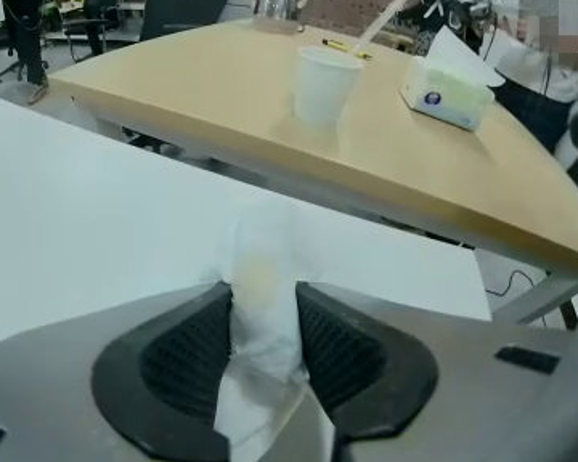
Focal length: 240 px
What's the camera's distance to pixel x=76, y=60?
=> 1.755 m
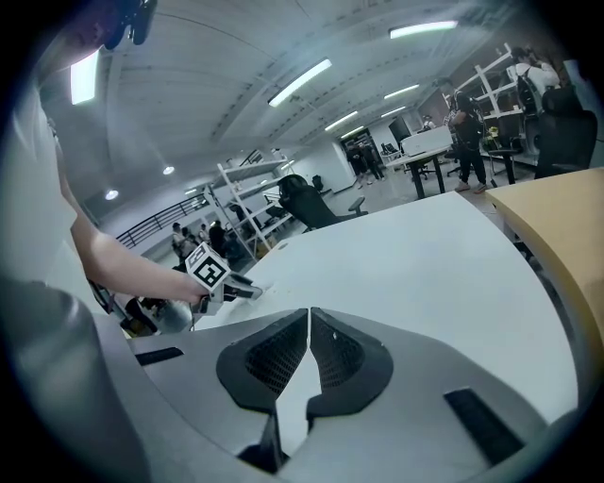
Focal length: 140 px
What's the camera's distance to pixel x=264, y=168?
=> 2.890 m
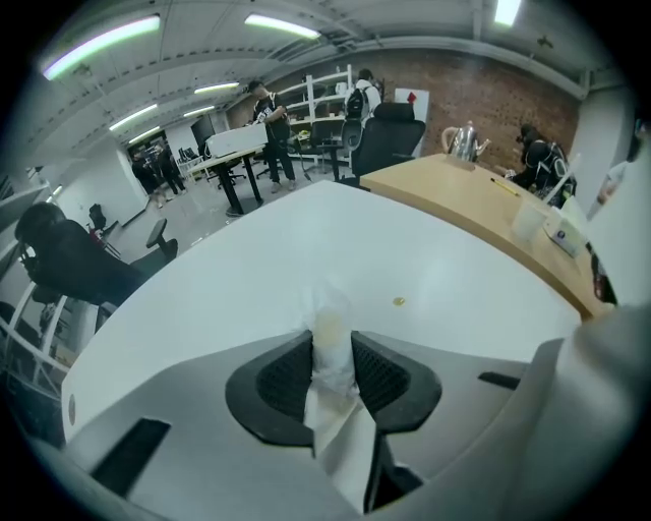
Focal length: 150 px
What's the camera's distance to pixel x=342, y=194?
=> 0.280 m
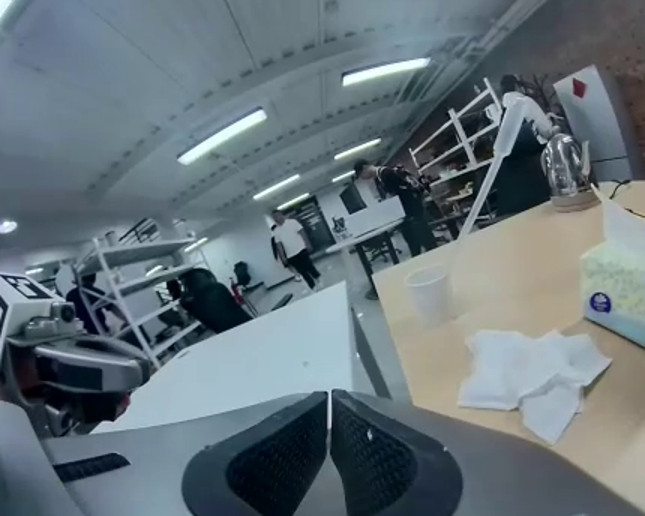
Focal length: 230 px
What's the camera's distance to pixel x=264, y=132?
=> 3.510 m
